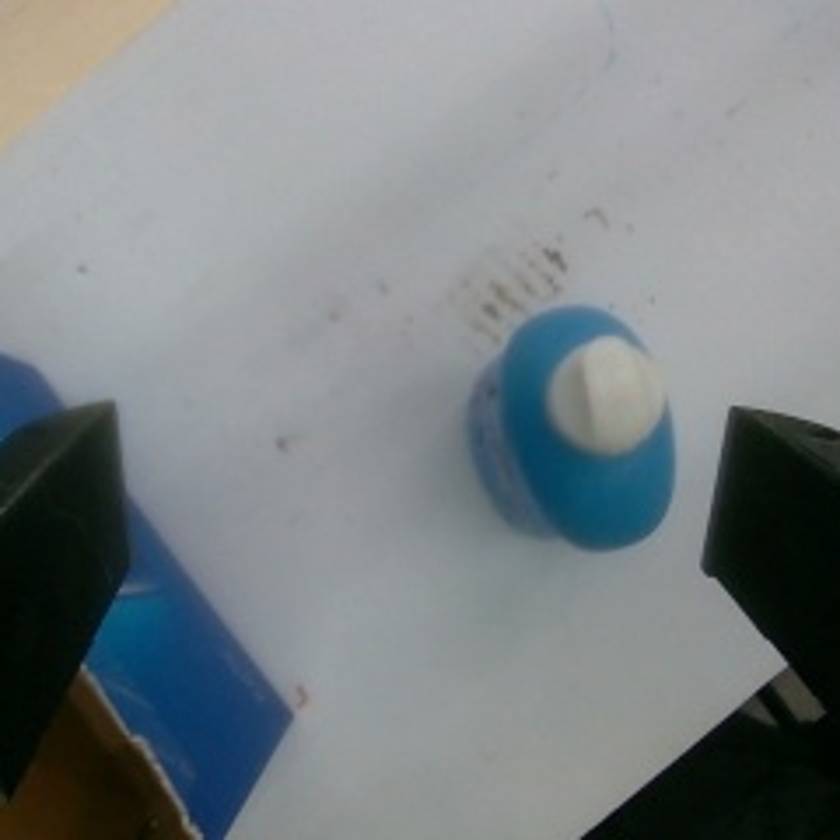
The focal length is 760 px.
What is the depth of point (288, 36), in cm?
44.2
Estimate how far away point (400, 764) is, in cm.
40.0
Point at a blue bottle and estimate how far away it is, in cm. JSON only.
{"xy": [568, 411], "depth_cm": 22.0}
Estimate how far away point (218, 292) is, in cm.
43.1
